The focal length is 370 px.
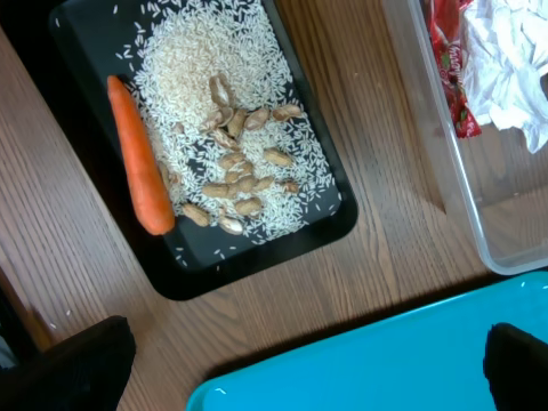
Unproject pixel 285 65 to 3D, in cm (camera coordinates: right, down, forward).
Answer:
(1.1, -11.6, 30.7)

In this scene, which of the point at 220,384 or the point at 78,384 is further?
the point at 220,384

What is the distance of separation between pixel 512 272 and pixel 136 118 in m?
0.309

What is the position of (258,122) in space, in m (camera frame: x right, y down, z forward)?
(-0.012, -0.070, 0.316)

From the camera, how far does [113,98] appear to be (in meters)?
0.314

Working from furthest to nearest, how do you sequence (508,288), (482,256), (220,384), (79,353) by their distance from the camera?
1. (220,384)
2. (508,288)
3. (482,256)
4. (79,353)

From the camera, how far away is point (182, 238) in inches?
13.91

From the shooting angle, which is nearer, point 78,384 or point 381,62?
point 78,384

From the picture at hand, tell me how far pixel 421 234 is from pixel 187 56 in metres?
0.258

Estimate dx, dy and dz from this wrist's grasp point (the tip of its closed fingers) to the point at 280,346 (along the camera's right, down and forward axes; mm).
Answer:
(-2, 109, 283)

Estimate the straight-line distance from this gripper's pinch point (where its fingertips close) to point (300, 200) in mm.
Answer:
244

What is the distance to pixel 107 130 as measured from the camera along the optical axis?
1.083ft

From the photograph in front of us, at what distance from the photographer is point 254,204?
33.6 cm

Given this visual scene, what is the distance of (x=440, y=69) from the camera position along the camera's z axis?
263 millimetres

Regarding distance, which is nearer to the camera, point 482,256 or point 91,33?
point 482,256

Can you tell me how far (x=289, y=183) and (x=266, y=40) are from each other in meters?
0.119

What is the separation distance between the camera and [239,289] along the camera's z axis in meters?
0.365

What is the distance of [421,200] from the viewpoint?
0.332 metres

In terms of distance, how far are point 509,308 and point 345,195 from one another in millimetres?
207

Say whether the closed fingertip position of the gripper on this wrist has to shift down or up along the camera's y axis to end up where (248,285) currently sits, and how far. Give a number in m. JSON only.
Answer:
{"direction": "down", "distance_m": 0.044}

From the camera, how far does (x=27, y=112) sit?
1.102 ft

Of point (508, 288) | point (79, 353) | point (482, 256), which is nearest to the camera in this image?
point (79, 353)

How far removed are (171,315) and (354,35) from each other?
1.013ft

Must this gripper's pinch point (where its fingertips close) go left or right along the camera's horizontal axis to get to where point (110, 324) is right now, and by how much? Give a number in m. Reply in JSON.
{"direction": "left", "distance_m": 0.047}

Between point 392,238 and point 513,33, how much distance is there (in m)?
0.192

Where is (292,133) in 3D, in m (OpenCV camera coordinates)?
(0.017, -0.062, 0.320)

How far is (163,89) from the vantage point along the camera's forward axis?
1.035ft
